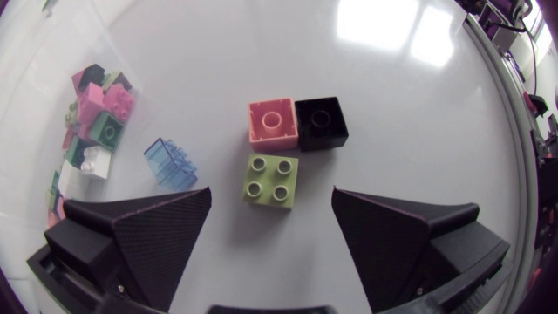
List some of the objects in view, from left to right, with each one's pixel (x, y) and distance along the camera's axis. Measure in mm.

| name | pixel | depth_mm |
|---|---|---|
| olive green toy block | [105, 130] | 147 |
| pink toy block | [117, 100] | 159 |
| olive green toy block | [118, 77] | 161 |
| translucent blue toy block | [168, 163] | 121 |
| olive green toy block | [269, 180] | 119 |
| pink toy block | [272, 126] | 139 |
| black toy block | [321, 122] | 129 |

